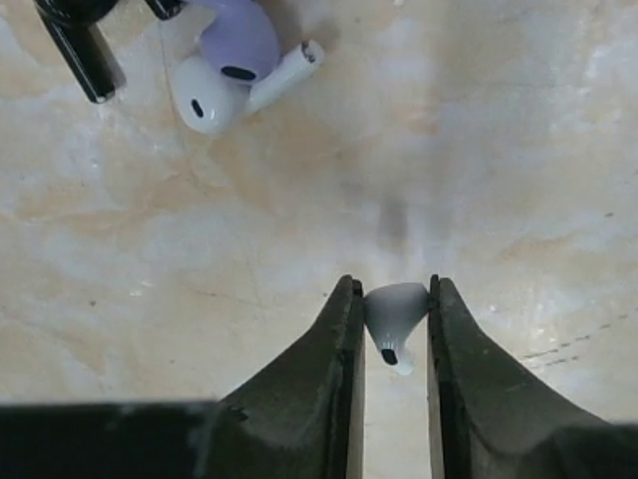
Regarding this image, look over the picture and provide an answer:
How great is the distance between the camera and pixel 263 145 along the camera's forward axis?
0.494 ft

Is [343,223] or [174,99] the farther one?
[343,223]

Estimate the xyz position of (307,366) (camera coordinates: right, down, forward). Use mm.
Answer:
(-1, 19, 95)

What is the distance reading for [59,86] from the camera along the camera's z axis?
145 millimetres

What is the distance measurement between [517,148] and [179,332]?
0.350 feet

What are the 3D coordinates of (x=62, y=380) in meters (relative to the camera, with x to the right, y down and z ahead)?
(-0.076, 0.042, 0.201)

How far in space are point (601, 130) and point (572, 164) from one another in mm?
11

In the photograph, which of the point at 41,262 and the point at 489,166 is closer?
the point at 489,166

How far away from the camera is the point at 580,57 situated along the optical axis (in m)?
0.133

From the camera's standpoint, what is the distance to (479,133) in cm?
14.6

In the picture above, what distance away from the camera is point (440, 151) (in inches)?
5.86

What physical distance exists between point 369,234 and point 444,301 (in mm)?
42

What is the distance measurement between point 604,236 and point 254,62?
0.101 m

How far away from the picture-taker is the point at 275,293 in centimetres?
17.7

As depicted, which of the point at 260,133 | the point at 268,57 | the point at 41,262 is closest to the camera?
the point at 268,57

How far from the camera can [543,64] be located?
13.5 centimetres

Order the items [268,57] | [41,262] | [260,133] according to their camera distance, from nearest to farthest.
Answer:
1. [268,57]
2. [260,133]
3. [41,262]

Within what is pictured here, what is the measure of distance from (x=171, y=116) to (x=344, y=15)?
0.046 m

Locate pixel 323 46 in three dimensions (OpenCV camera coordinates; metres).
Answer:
(0.001, -0.042, 0.136)

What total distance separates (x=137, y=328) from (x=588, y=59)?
139 mm

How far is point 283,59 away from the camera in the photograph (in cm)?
13.1

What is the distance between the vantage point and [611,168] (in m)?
0.149

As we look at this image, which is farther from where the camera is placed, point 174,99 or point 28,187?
point 28,187
